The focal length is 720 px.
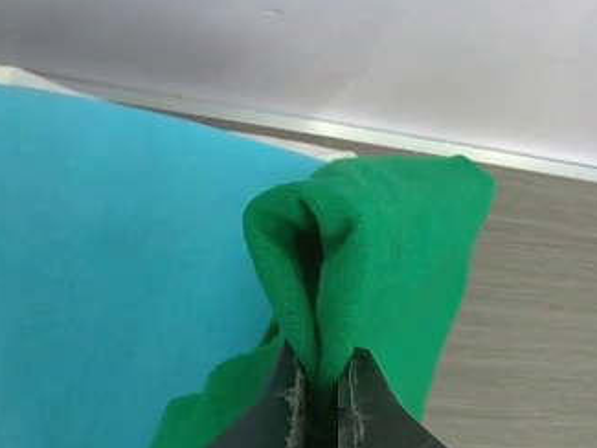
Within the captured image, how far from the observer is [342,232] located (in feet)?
0.448

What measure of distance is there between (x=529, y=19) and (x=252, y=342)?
9.29 inches

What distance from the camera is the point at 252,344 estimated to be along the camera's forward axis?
1.083ft

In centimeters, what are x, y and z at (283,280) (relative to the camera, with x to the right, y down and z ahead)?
(-0.3, 1.0, 13.1)

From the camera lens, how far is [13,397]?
310mm

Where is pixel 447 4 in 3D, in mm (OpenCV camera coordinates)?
(82, -120, 396)

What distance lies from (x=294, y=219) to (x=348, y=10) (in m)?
0.297

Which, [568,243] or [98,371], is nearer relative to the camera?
[98,371]

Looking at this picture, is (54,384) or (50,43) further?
(50,43)

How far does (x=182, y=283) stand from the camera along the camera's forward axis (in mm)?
335

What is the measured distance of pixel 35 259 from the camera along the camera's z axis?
329 mm

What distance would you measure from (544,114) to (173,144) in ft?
0.899

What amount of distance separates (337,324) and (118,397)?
21.2cm

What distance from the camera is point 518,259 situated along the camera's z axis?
20.69 inches

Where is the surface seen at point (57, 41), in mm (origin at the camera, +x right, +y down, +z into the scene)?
(-151, -115, 470)

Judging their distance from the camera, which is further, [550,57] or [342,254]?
[550,57]

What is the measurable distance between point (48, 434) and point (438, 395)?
27.0cm

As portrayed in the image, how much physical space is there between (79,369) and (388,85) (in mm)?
274

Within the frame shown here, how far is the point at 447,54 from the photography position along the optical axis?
0.439 m

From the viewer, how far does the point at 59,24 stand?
45.2 centimetres

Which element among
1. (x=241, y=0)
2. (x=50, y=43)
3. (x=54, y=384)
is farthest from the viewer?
(x=50, y=43)

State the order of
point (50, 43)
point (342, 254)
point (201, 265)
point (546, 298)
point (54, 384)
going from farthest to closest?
point (546, 298) → point (50, 43) → point (201, 265) → point (54, 384) → point (342, 254)

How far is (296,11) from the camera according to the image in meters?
0.416
